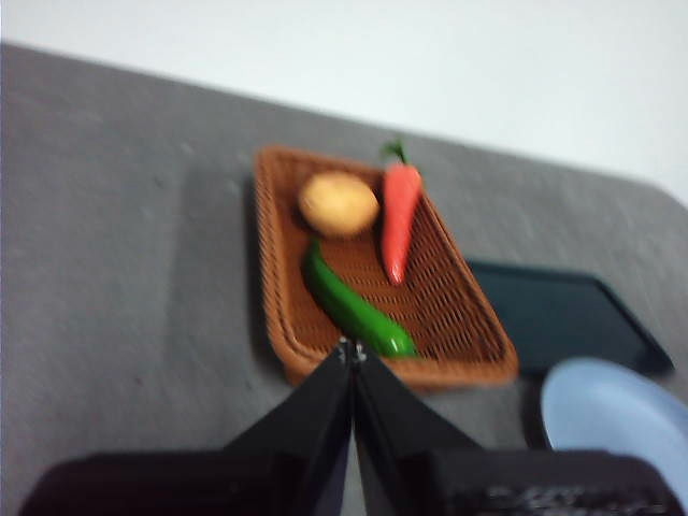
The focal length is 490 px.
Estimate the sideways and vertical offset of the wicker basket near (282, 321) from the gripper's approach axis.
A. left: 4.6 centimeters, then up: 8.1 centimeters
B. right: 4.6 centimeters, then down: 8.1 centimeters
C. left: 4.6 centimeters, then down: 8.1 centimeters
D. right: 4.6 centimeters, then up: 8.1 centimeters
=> C
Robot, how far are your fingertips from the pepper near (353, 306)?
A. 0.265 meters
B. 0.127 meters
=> A
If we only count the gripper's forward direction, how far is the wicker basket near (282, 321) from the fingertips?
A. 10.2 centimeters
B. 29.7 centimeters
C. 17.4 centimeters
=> C
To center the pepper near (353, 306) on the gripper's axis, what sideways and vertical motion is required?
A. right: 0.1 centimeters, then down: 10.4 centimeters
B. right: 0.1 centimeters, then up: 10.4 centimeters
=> A
